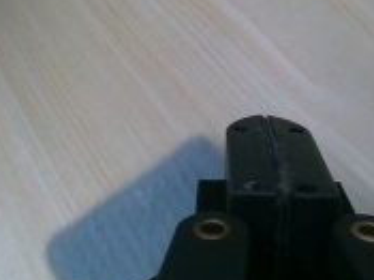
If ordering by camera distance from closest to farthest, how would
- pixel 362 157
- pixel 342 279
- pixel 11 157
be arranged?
pixel 342 279 < pixel 362 157 < pixel 11 157

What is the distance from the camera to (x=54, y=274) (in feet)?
0.451

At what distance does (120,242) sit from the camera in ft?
0.453

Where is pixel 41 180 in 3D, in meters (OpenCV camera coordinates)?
(-0.046, 0.013, 0.151)

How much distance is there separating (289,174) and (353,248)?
0.062 feet

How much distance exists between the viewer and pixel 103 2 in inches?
7.05

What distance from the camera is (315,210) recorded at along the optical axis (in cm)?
7.4

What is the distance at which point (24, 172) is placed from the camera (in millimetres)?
154

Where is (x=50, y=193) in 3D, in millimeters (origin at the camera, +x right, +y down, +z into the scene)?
(-42, 16, 149)

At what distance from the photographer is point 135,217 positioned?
0.140 meters

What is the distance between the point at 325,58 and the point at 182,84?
1.92 inches

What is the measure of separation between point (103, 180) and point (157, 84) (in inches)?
1.46

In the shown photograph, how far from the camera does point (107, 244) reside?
0.138 m

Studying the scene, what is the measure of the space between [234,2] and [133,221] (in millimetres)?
86

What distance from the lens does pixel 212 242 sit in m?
0.068

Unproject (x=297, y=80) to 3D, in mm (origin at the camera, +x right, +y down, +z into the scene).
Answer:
(37, -20, 151)

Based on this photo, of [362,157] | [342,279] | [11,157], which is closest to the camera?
[342,279]

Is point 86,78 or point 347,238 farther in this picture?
point 86,78

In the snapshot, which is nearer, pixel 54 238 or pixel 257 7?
pixel 54 238

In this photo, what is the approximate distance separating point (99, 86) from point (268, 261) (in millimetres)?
104

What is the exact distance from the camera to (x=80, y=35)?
0.572 feet

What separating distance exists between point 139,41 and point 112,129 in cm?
3.6

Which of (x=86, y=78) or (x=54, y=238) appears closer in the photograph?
(x=54, y=238)
